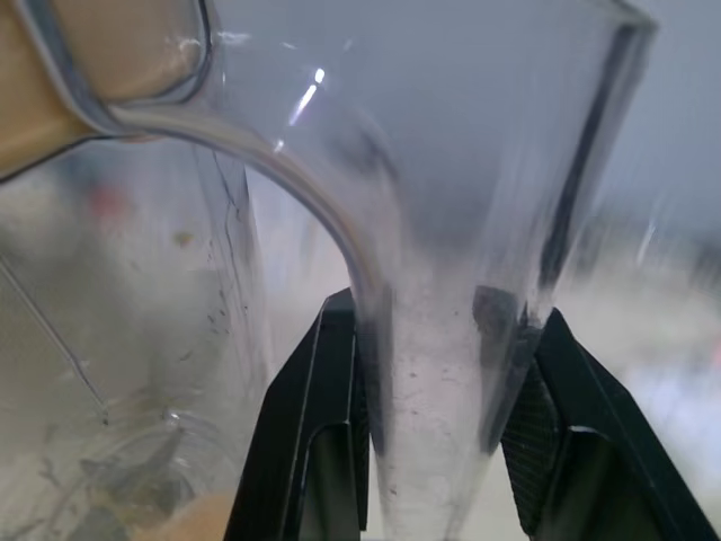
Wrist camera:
Prompt: What is the depth value of the point at (545, 397)?
Response: 6.3 cm

Prompt: The point at (531, 513) — depth?
Response: 6.6 cm

Prompt: how far away is the point at (575, 390) from the camera in this shot
Response: 6.3 cm

Prompt: What's the spatial distance between the point at (635, 416) and the point at (530, 366)?
Response: 1.8 cm

Prompt: I want to know how far the point at (334, 365) is from the camera.
Response: 6.7 cm

Prompt: What depth would a depth sensor at the camera report for the point at (635, 416)?
Response: 6.7 cm

Prompt: Would the point at (530, 366) be more than 3 cm from the camera in this shot?
Response: yes

Prompt: I want to know how far the point at (517, 424) is from the camera.
Response: 7.0 cm

